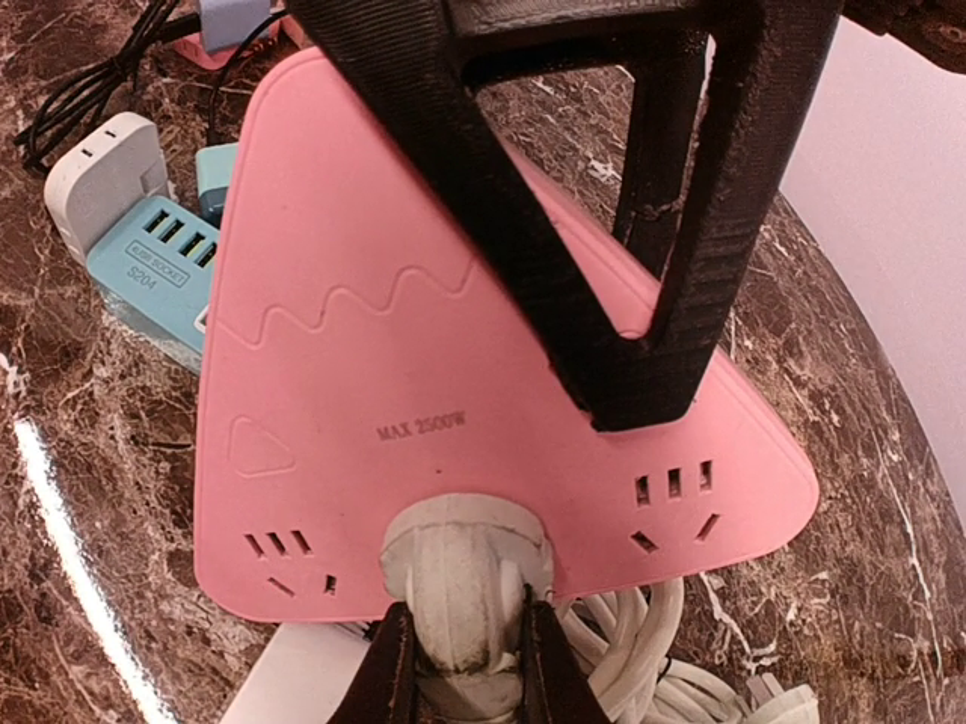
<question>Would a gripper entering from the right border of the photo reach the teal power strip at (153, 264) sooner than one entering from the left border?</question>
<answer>no</answer>
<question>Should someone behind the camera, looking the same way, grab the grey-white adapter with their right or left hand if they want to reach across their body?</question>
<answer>right</answer>
